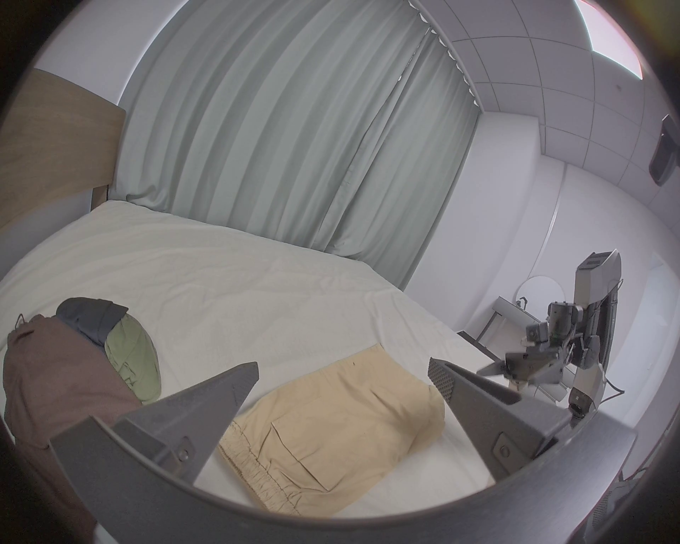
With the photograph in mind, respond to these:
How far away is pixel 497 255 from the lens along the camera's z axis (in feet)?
5.606

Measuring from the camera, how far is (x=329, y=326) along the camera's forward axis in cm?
55.6

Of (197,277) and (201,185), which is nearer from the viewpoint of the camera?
(197,277)

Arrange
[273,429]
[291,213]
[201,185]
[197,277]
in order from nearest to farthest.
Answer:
[273,429]
[197,277]
[201,185]
[291,213]

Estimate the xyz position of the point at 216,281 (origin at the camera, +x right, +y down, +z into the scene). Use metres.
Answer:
(-0.374, 0.025, 0.496)

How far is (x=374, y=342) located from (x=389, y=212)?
4.403 ft

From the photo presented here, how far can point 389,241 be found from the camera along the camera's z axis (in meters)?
1.816

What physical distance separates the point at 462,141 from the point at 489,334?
2419mm

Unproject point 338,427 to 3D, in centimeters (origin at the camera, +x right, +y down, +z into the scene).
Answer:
(-0.3, 26.0, 25.3)

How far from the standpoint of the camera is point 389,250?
6.094 ft

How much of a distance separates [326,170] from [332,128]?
0.295m

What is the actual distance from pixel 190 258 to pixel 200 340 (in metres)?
0.368

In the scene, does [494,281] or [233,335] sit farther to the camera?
[494,281]

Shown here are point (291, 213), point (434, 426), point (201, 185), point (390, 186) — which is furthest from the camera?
point (390, 186)

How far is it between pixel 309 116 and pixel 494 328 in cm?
291.4

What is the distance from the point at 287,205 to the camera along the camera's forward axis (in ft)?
3.743

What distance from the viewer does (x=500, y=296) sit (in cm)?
172.6

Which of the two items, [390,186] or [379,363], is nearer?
[379,363]

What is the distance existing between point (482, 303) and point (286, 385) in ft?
8.315

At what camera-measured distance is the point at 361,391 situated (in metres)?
0.349

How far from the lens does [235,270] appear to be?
603mm

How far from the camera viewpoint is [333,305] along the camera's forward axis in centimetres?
69.5

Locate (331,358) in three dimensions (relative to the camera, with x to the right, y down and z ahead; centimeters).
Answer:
(-2.1, 21.2, 43.1)
